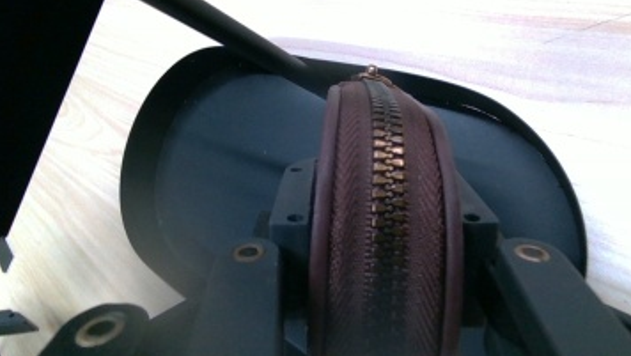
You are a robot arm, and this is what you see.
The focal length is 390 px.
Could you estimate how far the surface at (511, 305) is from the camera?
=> ~6.5 cm
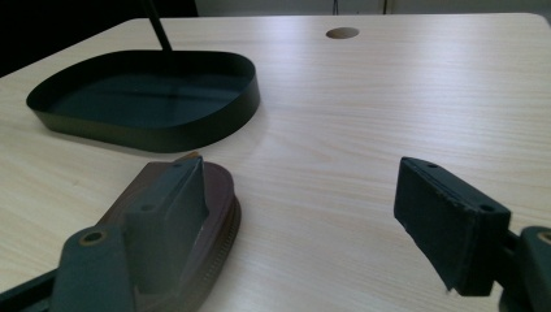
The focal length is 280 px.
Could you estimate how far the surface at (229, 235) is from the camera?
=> ~17.0 cm
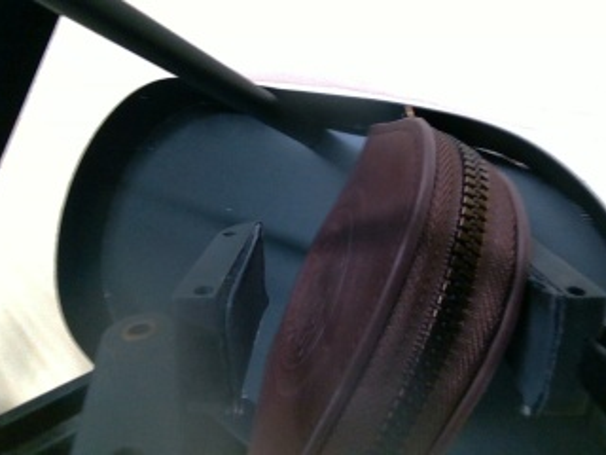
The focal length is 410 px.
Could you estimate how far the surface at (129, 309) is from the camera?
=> ~25.2 cm
